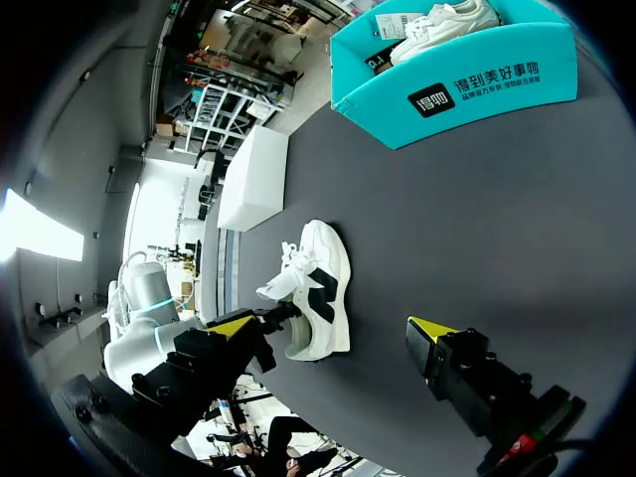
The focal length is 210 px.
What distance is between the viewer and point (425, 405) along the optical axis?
0.803ft

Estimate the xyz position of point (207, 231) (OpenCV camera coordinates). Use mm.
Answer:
(-1459, -158, 2117)

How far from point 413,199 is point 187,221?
412.5 centimetres

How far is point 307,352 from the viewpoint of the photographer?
1.144 feet

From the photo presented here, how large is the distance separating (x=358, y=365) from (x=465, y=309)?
23.9 centimetres

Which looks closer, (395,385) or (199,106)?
(395,385)

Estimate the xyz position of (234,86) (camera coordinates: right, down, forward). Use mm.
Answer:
(-1538, -2463, 2295)

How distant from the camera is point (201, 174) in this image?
3125mm

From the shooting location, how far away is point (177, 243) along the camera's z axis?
321.7 centimetres

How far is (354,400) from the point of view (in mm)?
357

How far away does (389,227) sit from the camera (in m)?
0.35

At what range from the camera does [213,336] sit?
2.83 inches

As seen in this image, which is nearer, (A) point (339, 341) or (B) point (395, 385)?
(B) point (395, 385)

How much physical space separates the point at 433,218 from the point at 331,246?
20.0 centimetres

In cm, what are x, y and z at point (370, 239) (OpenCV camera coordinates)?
(7.0, -0.9, 38.4)

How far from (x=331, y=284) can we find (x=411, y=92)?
0.35 metres

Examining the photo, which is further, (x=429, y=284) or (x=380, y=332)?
(x=380, y=332)

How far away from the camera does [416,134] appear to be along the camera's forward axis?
300 millimetres

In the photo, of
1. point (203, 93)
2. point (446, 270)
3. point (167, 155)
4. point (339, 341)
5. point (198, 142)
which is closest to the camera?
point (446, 270)

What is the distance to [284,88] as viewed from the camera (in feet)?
8.77

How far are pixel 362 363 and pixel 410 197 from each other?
32.3 cm

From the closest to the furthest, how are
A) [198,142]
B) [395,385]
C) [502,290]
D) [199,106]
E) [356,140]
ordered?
1. [502,290]
2. [395,385]
3. [356,140]
4. [199,106]
5. [198,142]

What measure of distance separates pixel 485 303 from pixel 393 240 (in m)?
0.19
